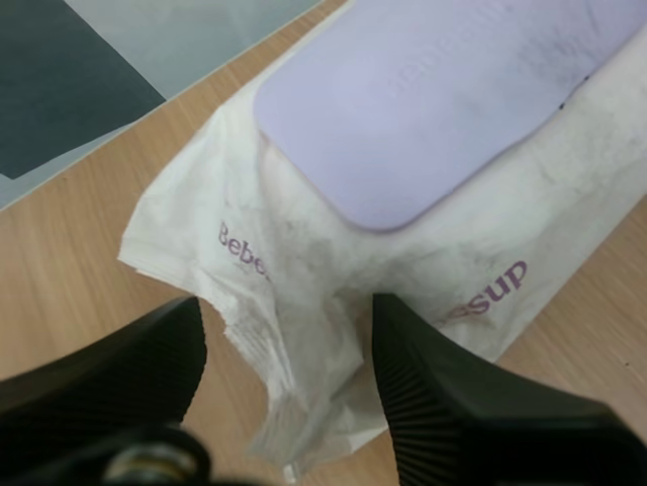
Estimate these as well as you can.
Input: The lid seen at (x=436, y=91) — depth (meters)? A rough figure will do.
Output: ~0.11 m
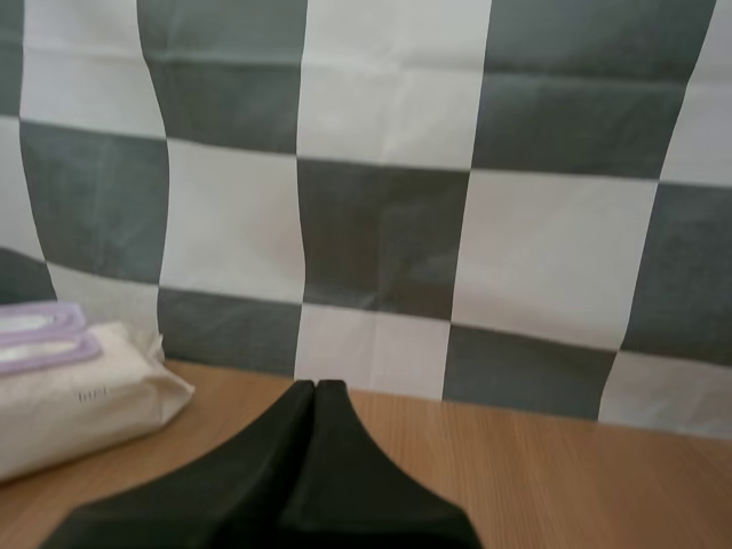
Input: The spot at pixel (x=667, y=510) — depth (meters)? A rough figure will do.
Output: ~0.34 m
